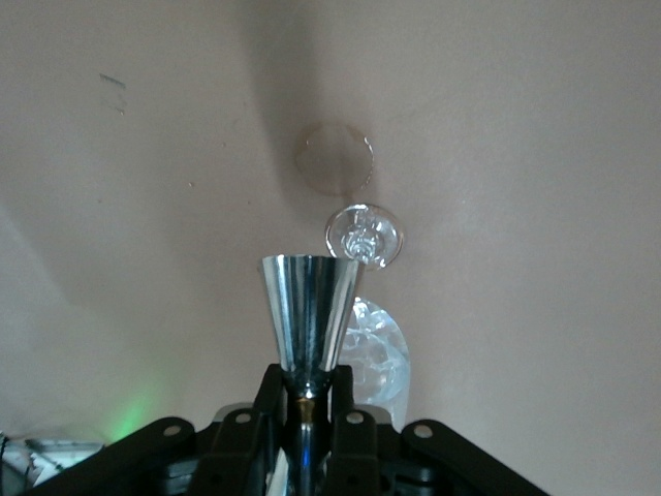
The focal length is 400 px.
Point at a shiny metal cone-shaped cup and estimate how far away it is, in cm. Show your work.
Position in the image: (311, 289)
Edge pixels: (312, 255), (312, 397)
Size in the image = 397 - 255 = 142 px
True size ≈ 4.9 cm
Depth = focal length · true size / size in the image = 400 · 4.9 / 142 = 13.8 cm
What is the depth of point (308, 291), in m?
0.135
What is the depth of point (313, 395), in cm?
13.7
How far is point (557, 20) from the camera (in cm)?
24.4
